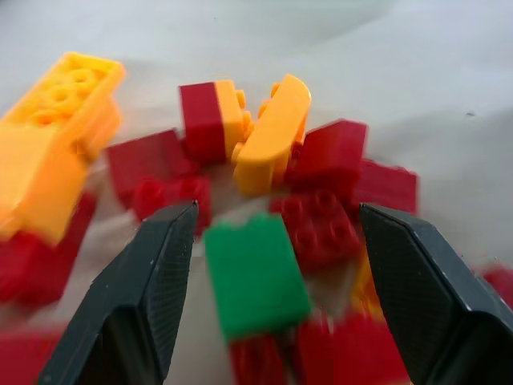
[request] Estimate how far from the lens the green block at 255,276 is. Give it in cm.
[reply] 11.2 cm
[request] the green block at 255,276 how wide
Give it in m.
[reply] 0.031 m
